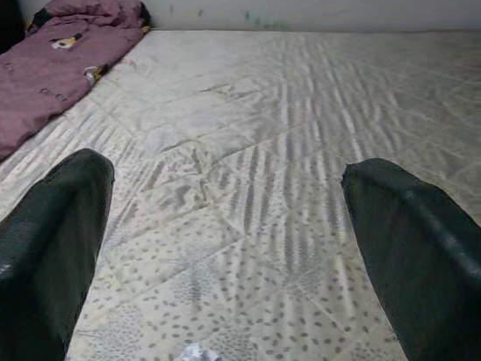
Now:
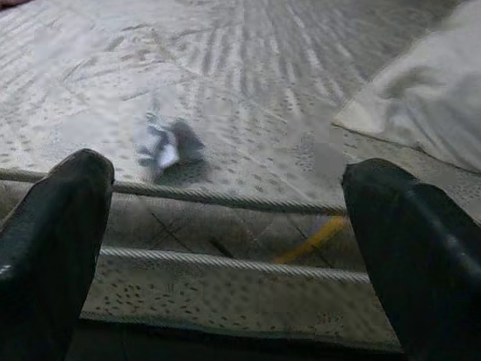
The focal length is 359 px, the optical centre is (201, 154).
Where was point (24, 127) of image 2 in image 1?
hidden
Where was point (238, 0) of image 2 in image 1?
[281, 87]
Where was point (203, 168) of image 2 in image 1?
out of view
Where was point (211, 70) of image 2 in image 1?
[254, 224]
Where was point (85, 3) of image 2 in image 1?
[127, 104]
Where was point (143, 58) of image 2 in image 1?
[183, 201]
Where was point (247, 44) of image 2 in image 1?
[291, 171]
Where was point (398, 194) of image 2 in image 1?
on the gripper
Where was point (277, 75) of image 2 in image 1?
[326, 228]
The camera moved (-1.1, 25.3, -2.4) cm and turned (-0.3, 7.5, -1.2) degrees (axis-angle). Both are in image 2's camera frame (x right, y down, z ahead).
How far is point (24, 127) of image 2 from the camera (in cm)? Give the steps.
Same point in image 1: hidden, so can't triangulate
Depth by eye ≈ 45.0 cm
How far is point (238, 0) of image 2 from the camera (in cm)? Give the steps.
Same point in image 1: (281, 87)
Lens distortion: small
Corrected for the turn = (281, 87) rotated by (0.3, -7.5, 1.2) degrees = (234, 88)
Shift in y = 88 - 0 = 88 px
Pixels from centre = 88 - 154 = -66 px
Depth = (focal length · move down - pixels from centre · move ahead) / shift = (359 · 25.3 - (-66) · (-2.4)) / 88 = (9082.7 - 158.4) / 88 = 8924.3 / 88 = 101.4 cm
